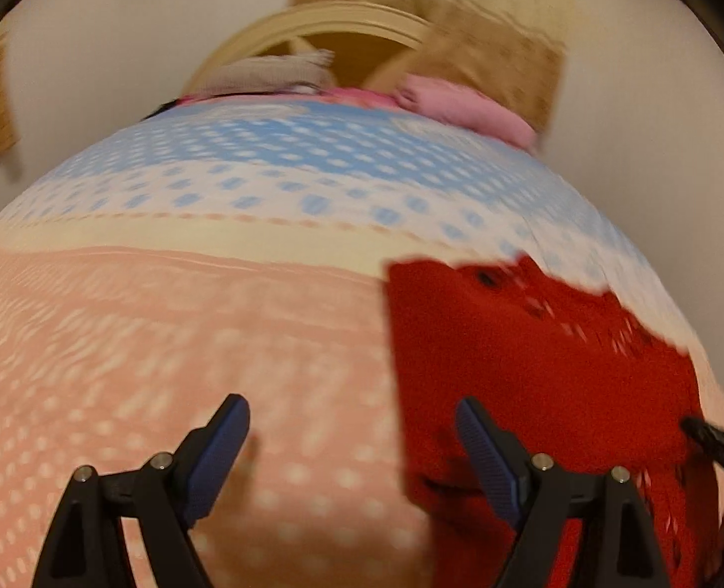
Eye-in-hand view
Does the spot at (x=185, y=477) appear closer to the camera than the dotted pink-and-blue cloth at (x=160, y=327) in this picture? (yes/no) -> Yes.
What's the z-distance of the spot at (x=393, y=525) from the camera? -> Around 3.9 inches.
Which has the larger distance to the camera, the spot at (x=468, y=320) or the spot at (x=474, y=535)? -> The spot at (x=468, y=320).
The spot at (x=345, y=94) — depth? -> Around 43.1 inches.
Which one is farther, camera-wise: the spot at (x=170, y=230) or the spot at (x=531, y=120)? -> The spot at (x=531, y=120).
